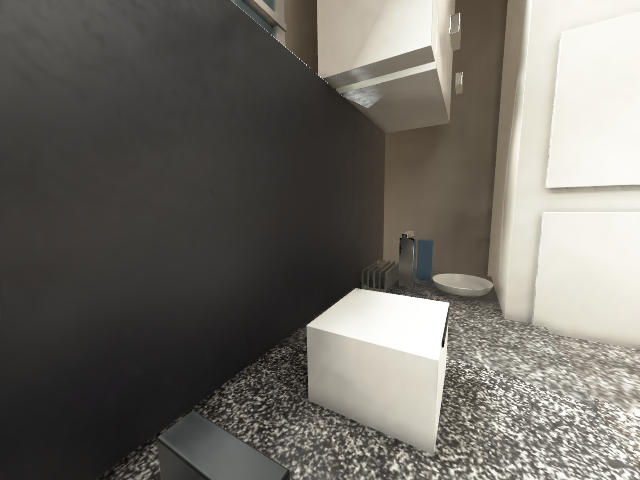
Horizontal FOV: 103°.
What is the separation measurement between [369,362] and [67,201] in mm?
547

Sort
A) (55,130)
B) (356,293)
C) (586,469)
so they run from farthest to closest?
(356,293) > (586,469) > (55,130)

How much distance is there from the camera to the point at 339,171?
1095 mm

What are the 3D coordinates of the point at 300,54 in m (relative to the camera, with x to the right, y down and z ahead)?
(-0.097, -0.921, 1.257)

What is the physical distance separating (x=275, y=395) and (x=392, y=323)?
0.32 m

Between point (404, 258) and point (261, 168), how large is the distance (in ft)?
2.87

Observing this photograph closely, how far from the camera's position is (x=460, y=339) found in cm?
81.6

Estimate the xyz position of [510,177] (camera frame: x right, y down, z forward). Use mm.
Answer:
(762, -250, 1013)

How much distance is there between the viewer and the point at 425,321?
55.4 cm

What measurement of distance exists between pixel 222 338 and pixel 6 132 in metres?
0.49

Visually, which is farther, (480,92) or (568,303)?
(480,92)

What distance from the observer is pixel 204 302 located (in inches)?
21.83

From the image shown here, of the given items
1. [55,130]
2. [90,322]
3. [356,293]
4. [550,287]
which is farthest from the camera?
[550,287]

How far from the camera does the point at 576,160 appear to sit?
2.608ft

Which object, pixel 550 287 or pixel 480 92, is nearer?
pixel 550 287

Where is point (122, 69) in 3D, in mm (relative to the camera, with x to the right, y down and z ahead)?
(-315, -272, 404)

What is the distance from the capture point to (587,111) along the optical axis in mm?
770

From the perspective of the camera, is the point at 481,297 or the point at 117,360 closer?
the point at 117,360

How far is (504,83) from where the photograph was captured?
1416 millimetres

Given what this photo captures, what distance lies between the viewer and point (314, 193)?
3.041ft

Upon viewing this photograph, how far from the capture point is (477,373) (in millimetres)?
652

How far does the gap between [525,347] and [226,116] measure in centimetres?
104.8

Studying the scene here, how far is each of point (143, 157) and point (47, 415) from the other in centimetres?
40.1
